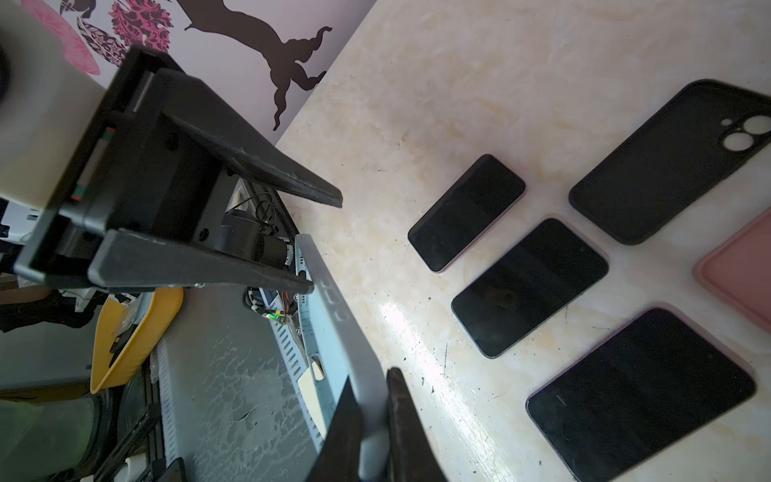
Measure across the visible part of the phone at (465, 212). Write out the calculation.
Physical size ≈ 6.8 cm
Edge pixels: (446, 192), (483, 231)
Size in the image = √((483 - 446)² + (231 - 192)²) = 54 px
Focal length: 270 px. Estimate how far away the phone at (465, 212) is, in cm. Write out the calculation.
Depth = focal length × physical size / size in the image = 270 × 6.8 / 54 = 34.0 cm
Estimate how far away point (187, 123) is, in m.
0.113
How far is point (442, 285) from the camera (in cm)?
33.8
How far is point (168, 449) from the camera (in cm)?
54.4
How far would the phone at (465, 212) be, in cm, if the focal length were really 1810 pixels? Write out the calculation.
Depth = focal length × physical size / size in the image = 1810 × 6.8 / 54 = 227.9 cm
